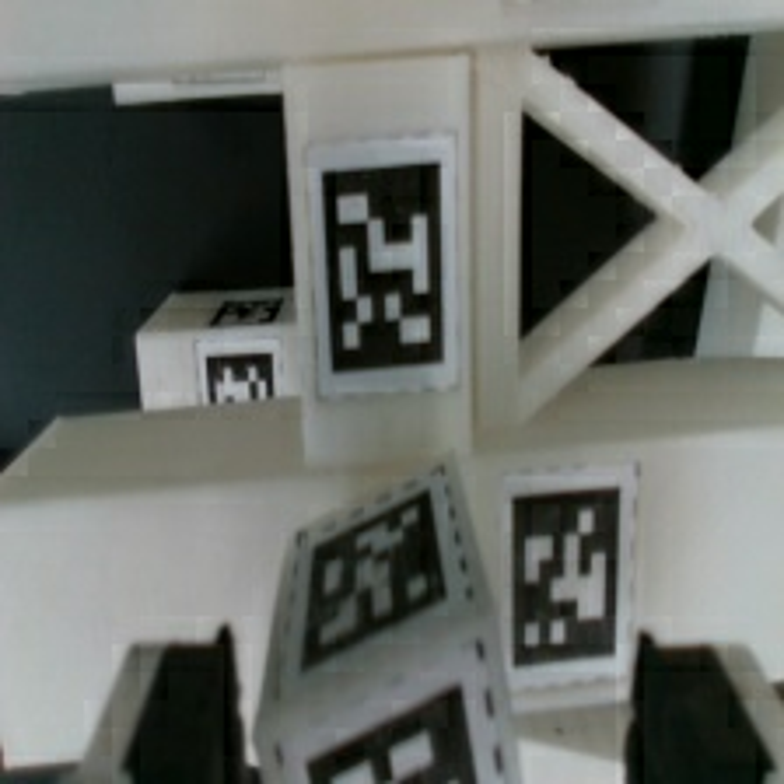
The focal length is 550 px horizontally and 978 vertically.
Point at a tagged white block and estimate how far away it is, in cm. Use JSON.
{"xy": [386, 656], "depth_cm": 6.7}
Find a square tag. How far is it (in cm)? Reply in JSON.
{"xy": [383, 215], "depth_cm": 9.3}
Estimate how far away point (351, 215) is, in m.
0.093
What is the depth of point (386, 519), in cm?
8.7
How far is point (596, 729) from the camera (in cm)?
19.6
